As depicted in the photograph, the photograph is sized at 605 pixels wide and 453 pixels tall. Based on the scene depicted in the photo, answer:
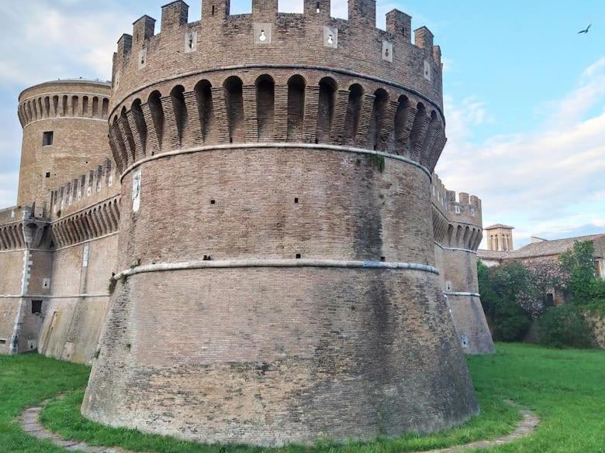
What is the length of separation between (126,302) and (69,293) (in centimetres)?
1862

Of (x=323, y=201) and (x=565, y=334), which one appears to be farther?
(x=565, y=334)

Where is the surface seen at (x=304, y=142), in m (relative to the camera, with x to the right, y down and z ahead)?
(0.04, -1.96, 12.52)

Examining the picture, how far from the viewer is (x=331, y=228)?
1226 cm

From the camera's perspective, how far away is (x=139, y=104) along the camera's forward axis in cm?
1392

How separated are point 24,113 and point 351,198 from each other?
107ft

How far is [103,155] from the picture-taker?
116 feet

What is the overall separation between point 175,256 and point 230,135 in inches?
123

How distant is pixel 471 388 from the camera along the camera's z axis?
14.0 metres

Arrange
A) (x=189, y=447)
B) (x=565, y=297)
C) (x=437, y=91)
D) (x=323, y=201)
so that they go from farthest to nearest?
(x=565, y=297), (x=437, y=91), (x=323, y=201), (x=189, y=447)

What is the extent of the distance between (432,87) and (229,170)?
6181 millimetres

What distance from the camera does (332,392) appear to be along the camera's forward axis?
1107 centimetres

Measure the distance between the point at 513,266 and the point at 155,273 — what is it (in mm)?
37248

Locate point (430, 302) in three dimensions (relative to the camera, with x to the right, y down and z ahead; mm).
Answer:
(3185, 1883, 13545)

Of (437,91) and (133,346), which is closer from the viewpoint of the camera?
(133,346)

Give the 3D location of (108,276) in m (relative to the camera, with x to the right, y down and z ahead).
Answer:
(-9.18, 2.37, 25.41)

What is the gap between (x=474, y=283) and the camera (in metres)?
34.3

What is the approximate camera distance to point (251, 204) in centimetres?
1221

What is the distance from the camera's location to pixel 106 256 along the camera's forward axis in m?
25.7

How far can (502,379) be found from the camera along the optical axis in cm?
2017

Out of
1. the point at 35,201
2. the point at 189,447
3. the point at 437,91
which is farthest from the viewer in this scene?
the point at 35,201

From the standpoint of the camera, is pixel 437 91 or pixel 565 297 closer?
pixel 437 91

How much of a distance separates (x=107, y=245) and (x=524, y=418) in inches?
769
